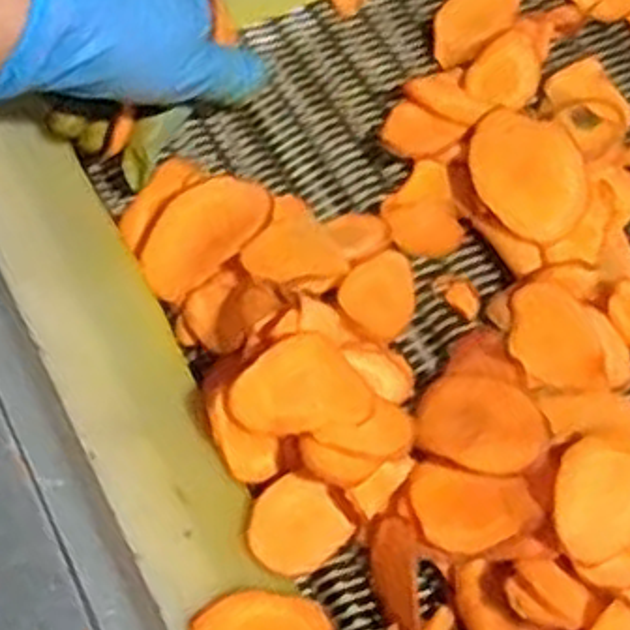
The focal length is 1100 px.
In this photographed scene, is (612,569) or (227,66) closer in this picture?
(612,569)

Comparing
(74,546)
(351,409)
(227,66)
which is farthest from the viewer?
(227,66)

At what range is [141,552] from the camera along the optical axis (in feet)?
1.206

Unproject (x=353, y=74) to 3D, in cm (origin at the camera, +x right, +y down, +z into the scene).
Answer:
(1.8, -11.4, 52.2)

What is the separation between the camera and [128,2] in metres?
0.398

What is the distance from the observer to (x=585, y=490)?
0.387m

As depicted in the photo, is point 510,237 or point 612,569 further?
point 510,237

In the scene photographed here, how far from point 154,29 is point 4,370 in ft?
0.453

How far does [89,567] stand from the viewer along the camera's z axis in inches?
13.99

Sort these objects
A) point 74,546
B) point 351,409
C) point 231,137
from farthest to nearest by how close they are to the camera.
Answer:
point 231,137 > point 351,409 > point 74,546

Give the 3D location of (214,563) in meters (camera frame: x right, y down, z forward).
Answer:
(-0.035, 0.086, 0.378)

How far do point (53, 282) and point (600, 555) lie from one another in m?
0.230

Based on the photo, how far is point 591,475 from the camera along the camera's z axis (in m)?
0.390

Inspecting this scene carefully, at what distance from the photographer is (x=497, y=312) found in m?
0.462

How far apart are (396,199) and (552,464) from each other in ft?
0.479

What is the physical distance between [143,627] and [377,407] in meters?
0.127

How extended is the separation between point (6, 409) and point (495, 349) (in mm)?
186

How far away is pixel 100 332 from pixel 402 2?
230 mm

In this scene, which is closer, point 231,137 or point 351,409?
point 351,409

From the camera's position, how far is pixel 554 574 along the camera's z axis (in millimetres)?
388

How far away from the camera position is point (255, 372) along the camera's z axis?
1.305 feet

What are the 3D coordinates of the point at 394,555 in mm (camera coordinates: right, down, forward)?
(29, 88, 401)

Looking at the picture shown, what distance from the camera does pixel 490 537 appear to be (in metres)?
0.396
